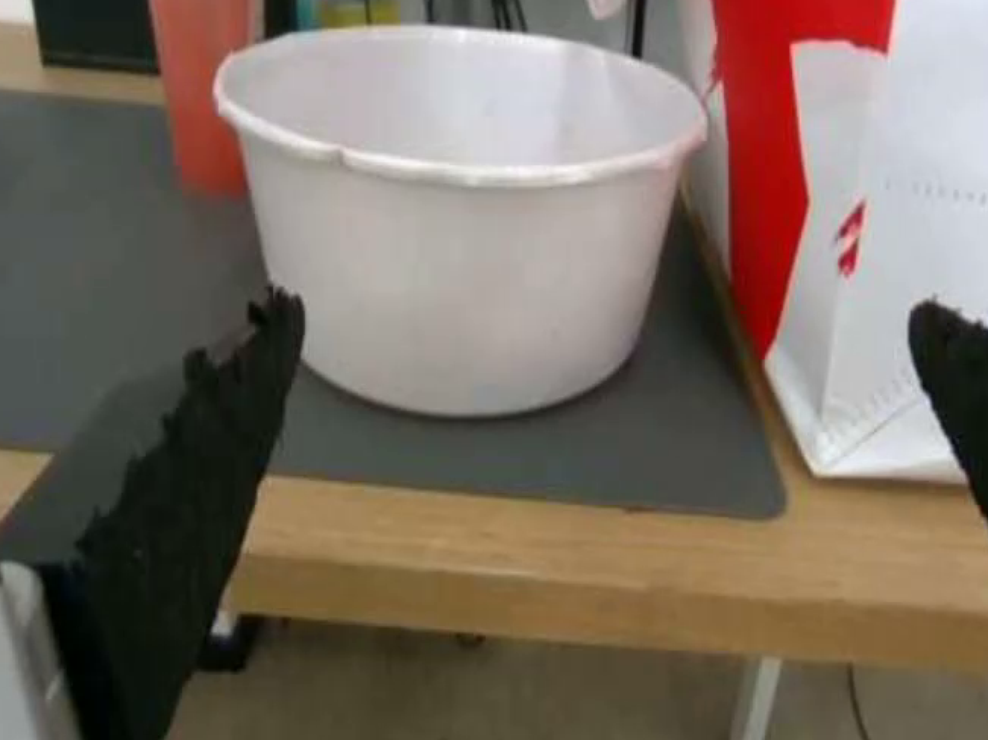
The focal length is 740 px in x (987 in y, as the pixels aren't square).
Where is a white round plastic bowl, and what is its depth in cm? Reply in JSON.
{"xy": [463, 188], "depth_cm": 26.5}
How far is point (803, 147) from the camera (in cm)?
29.5
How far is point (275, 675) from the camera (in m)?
1.215
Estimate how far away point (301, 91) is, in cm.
40.0
